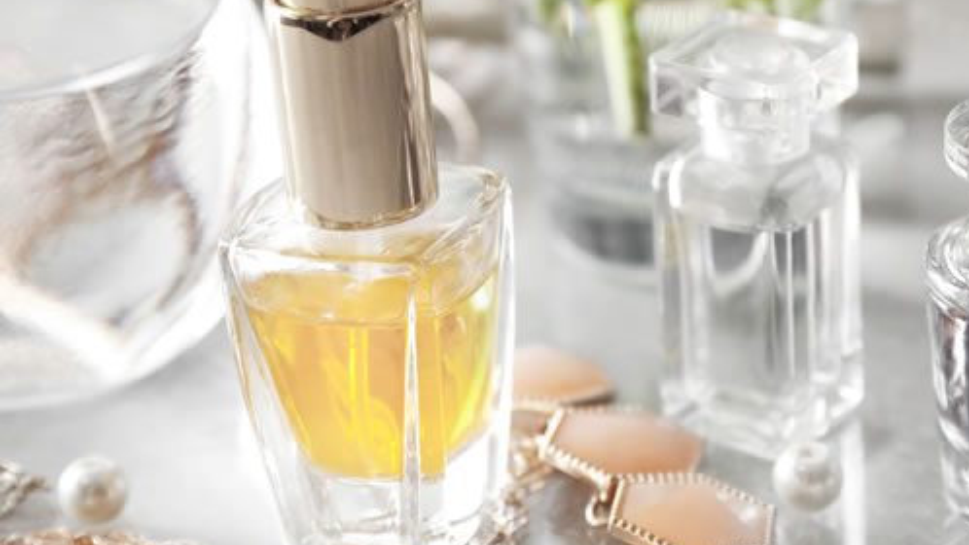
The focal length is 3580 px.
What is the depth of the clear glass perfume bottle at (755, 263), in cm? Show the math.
Edge pixels: (755, 14), (763, 457)
Real size ~ 5.8 cm
Size in the image = sqrt((763 - 755)**2 + (457 - 14)**2) = 443 px
Distance from the camera = focal length * real size / size in the image = 3580 * 5.8 / 443 = 46.9 cm
